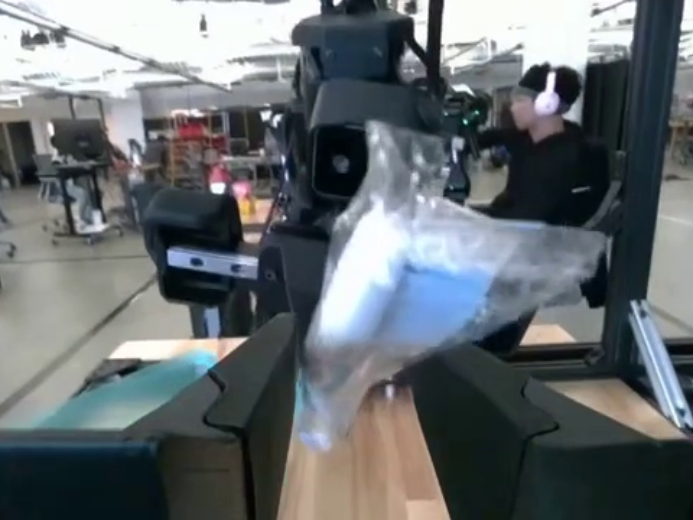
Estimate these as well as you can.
point (250, 211) z distance from camera (feet) = 6.2
range to the person at (558, 161) (feet) = 6.1
camera range to point (88, 77) (feet) = 15.5
